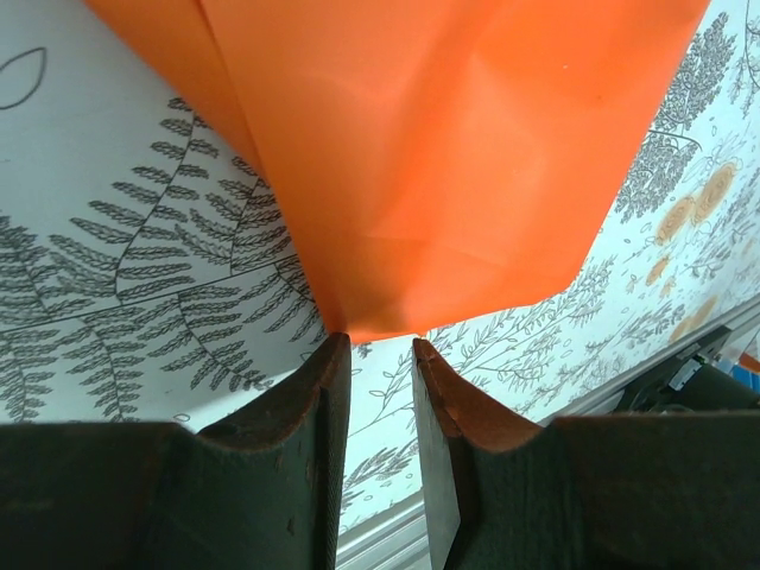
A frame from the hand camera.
Input: sideways offset the paper near (451, 178) vs gripper
Measure in centimeters. Roughly is fine. Number only. Use signs: + is left.
Output: -2
Input: Give me the depth of the paper near (451, 178). Measure in centimeters. Roughly is fine. Number only.
Output: 13
